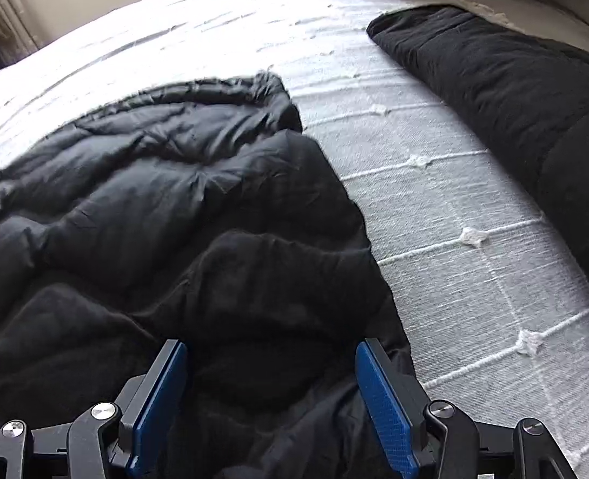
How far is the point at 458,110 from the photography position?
0.24 meters

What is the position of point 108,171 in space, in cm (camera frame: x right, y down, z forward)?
(-10.3, -4.0, 16.4)

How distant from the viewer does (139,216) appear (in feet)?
0.46

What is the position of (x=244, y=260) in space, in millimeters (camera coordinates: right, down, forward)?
(-19, 8, 129)

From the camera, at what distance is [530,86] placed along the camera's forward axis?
17.5cm

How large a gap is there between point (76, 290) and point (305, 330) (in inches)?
4.00

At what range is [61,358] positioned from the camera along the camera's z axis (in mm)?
107

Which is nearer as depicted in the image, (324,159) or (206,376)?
(206,376)

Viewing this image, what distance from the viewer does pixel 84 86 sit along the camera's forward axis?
0.44 metres

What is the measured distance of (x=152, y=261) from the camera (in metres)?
0.13

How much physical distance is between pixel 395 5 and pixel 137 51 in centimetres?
46.5

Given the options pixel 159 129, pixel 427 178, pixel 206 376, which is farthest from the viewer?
pixel 427 178

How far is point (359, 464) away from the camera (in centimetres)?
9.6

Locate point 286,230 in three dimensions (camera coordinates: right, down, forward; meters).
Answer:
(-0.003, -0.004, 0.139)

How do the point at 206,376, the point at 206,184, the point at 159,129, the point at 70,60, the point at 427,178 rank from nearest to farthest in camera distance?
the point at 206,376 < the point at 206,184 < the point at 159,129 < the point at 427,178 < the point at 70,60

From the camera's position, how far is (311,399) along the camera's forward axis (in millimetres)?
112

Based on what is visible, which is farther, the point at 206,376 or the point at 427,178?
the point at 427,178

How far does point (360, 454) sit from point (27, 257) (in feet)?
0.57

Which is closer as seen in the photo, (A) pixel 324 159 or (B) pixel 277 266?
(B) pixel 277 266

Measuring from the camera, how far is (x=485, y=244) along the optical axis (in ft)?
0.62

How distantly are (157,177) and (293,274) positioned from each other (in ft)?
0.28

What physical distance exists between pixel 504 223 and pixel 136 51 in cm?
61.1

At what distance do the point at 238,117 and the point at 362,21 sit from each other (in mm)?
374
